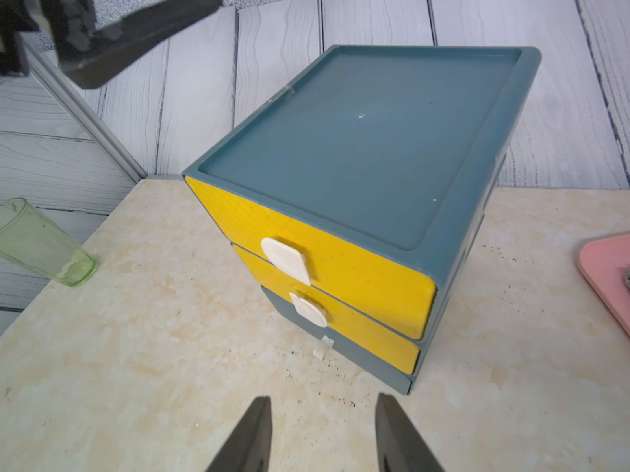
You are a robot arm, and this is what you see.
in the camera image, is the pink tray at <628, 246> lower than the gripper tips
no
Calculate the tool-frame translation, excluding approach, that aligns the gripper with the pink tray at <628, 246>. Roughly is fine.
right 15 in, down 2 in
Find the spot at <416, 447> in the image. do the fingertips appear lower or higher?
higher
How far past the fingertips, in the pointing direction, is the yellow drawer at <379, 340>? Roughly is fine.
3 in
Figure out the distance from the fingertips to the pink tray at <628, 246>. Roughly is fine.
17 in
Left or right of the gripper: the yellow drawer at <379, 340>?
right
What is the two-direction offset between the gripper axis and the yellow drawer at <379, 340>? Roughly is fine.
right 1 in, down 2 in
